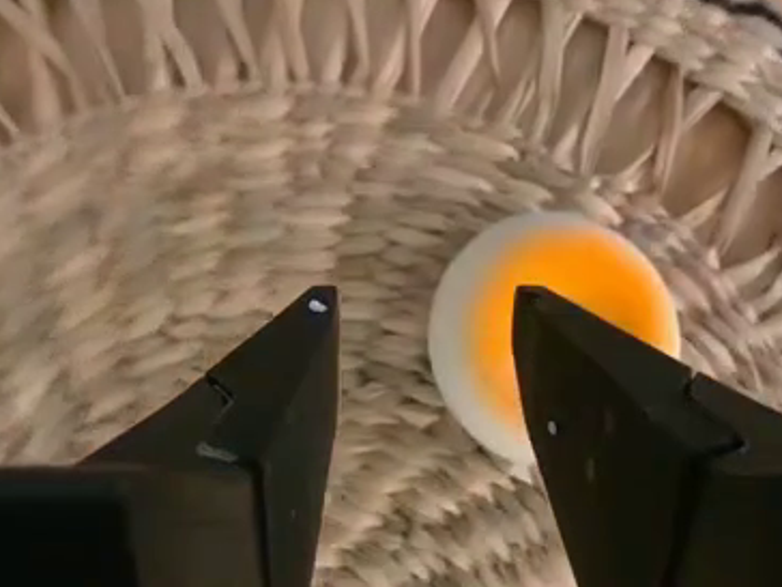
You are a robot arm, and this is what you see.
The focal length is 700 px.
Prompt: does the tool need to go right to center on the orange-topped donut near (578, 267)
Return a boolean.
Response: True

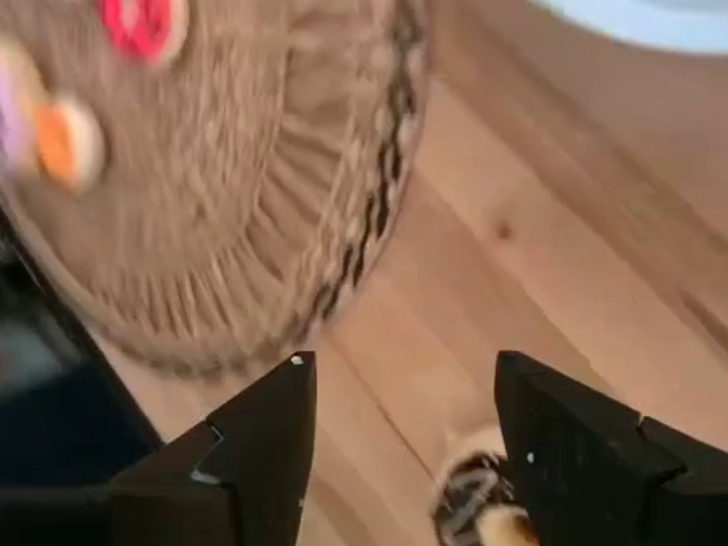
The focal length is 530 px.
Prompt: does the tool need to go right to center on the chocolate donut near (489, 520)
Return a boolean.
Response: True

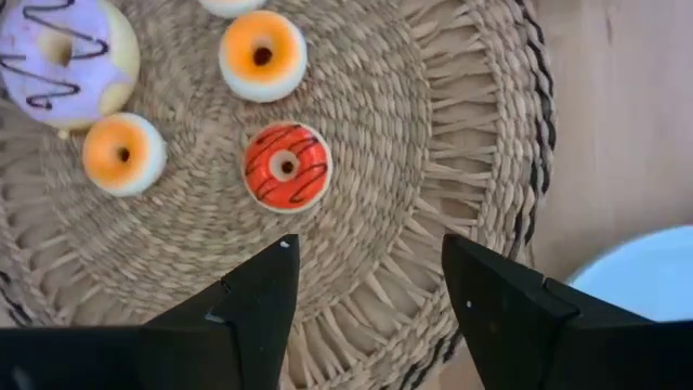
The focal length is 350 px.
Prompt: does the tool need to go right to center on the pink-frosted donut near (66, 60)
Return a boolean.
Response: False

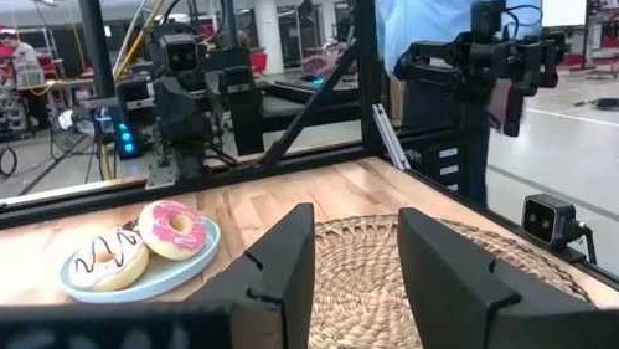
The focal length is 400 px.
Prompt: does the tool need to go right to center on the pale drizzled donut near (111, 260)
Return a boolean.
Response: False

